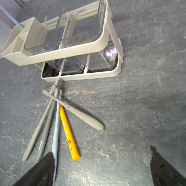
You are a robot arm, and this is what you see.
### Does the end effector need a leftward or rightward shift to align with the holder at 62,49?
left

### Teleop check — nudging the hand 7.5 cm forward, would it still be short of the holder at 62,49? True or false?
true

